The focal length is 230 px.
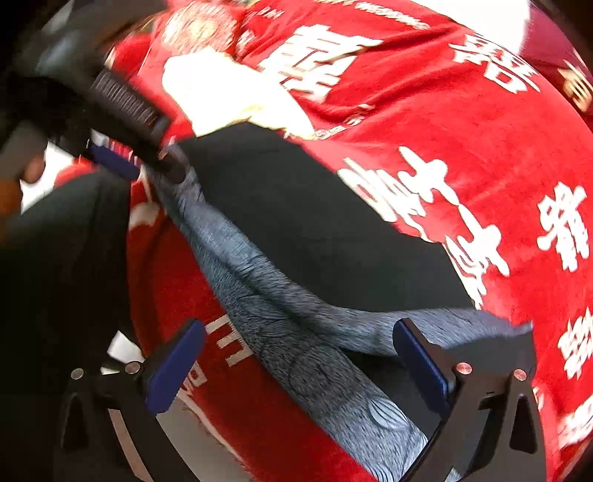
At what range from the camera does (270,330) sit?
0.163 metres

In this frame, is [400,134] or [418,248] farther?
[400,134]

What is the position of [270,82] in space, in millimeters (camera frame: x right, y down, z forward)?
(-85, -511, 547)

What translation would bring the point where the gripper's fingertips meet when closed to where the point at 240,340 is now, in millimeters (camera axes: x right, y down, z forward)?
(-47, 32, 38)

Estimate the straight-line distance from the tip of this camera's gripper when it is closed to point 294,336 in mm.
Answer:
39

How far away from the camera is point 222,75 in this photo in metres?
0.501

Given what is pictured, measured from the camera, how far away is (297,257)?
19.3cm

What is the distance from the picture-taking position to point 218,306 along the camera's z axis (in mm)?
176

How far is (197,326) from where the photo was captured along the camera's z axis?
10.1cm

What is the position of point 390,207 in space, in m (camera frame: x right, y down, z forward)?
(0.144, -0.071, 0.336)

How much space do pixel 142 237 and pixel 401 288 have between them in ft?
0.832

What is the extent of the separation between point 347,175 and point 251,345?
29.4cm

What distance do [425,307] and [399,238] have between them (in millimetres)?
83

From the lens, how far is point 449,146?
368 millimetres

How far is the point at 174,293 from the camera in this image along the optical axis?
186 mm

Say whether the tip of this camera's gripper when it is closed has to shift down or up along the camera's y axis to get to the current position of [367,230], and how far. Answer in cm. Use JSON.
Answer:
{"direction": "up", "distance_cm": 5.9}

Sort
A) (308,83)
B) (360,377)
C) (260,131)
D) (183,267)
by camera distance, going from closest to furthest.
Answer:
(360,377), (183,267), (260,131), (308,83)

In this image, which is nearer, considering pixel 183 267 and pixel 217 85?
pixel 183 267

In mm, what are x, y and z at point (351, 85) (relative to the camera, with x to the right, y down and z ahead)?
(141, -443, 480)

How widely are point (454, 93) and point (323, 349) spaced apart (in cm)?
57.0

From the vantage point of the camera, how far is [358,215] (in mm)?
240

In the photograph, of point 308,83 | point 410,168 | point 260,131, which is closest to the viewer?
point 260,131

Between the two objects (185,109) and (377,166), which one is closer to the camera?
(185,109)

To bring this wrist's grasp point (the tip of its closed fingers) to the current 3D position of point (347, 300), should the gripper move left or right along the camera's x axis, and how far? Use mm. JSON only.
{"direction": "right", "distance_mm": 37}

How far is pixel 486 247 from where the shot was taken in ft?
1.155

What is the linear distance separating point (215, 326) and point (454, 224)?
45.1 centimetres

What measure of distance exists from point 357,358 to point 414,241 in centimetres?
15.3
